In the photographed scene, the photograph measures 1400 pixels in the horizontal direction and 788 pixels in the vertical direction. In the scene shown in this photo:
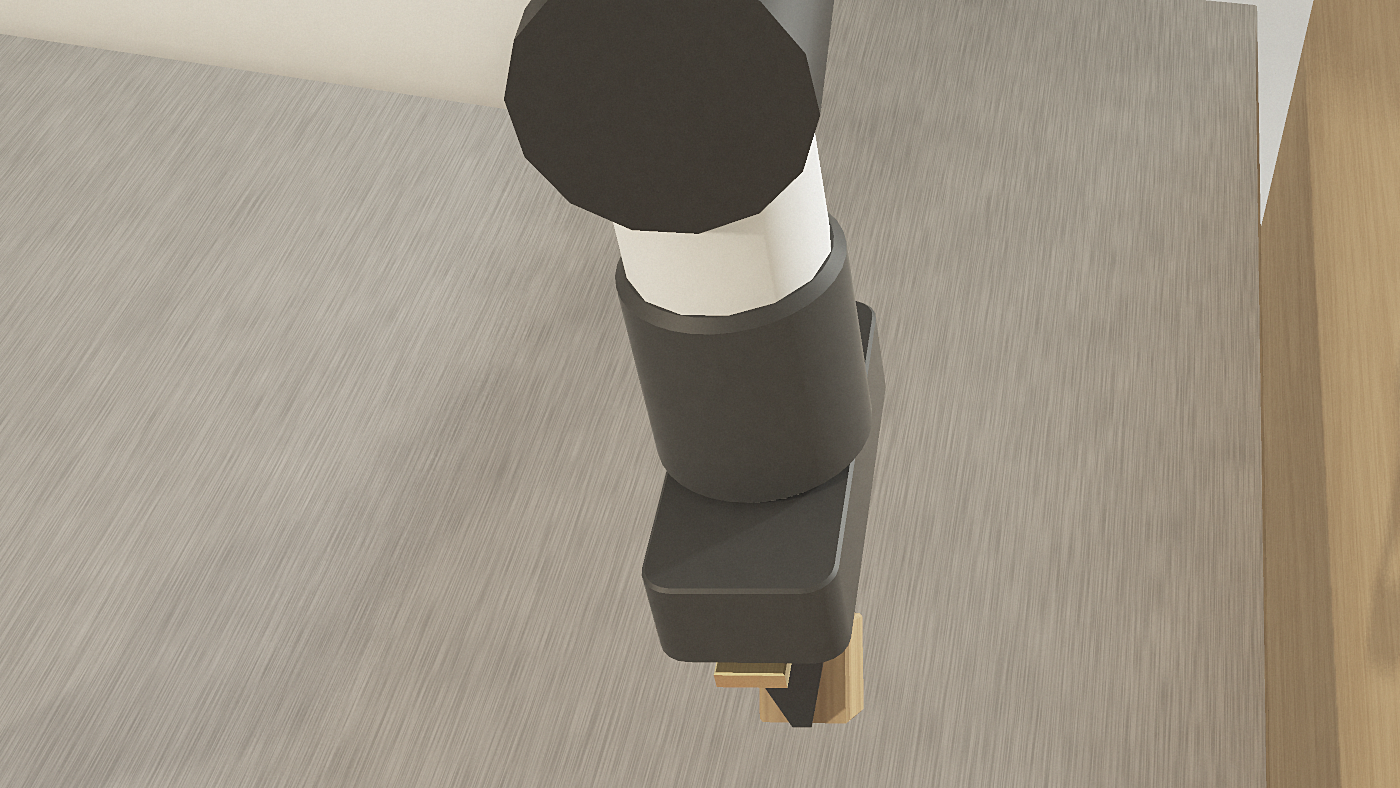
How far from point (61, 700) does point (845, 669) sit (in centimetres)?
45.7

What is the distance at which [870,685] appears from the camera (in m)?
0.899

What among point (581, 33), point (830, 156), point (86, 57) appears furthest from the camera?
point (86, 57)

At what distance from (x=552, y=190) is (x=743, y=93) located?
77.3 cm

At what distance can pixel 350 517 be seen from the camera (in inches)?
38.72

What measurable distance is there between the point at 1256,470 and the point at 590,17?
673mm

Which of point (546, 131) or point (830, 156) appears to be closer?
point (546, 131)

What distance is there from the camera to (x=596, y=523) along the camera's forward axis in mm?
979

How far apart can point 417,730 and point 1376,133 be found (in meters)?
0.589

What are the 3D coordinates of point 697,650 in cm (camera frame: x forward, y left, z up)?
(52.4, 0.1, -7.0)

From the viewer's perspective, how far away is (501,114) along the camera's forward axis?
1258mm

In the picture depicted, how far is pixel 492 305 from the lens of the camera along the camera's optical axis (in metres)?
1.111

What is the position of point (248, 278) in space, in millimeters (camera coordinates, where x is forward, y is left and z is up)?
(1131, 264, 68)

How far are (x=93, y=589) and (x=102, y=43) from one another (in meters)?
0.539

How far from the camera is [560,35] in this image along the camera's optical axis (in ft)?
1.398

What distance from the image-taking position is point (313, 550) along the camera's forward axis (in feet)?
3.170

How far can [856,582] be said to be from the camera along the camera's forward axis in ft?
1.758

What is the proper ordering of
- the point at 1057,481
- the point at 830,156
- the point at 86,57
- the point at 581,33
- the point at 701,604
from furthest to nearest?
the point at 86,57 > the point at 830,156 > the point at 1057,481 > the point at 701,604 > the point at 581,33

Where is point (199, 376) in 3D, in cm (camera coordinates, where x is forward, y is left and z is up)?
(106.6, 27.6, 1.0)

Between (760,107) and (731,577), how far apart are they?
5.38 inches

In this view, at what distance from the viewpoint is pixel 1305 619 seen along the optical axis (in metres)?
1.051

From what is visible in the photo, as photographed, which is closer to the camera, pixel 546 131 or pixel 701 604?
pixel 546 131
